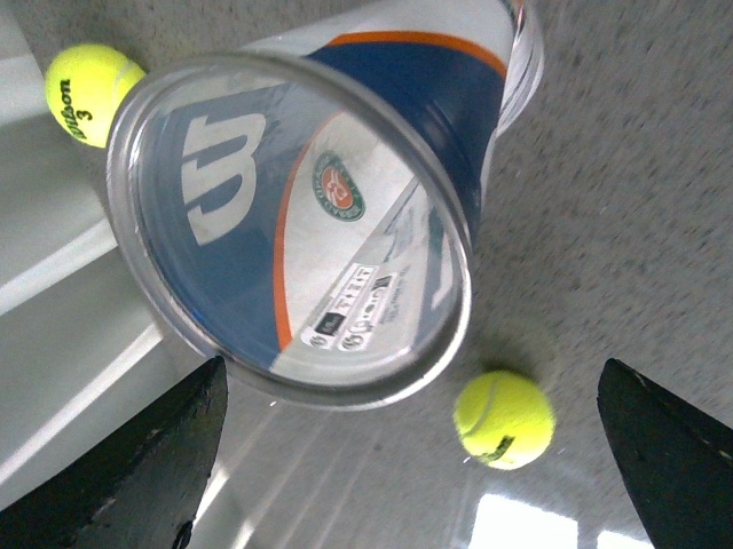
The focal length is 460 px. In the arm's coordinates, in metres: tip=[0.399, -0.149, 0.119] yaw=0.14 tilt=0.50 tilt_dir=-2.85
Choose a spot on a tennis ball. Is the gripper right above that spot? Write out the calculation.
Tennis ball: at (89, 77)
Where the gripper would land: (557, 142)
Gap right in the picture ≈ -0.288 m
Gap up in the picture ≈ 0.012 m
Picture right, in the arm's axes = (cos(yaw), sin(yaw)) = (cos(0.14), sin(0.14)) = (0.990, 0.140)
Picture up, in the arm's axes = (-sin(yaw), cos(yaw)) = (-0.140, 0.990)
Move = gap right × picture right + gap up × picture up = -0.288 × (0.990, 0.140) + 0.012 × (-0.140, 0.990) = (-0.287, -0.028) m
Goal = tip + move = (0.399, -0.149) + (-0.287, -0.028) = (0.112, -0.177) m
Length of the move = √((-0.287)² + (-0.028)²) = 0.288 m
Lined up (within 0.02 m)? 0.288 ≥ 0.02, so no
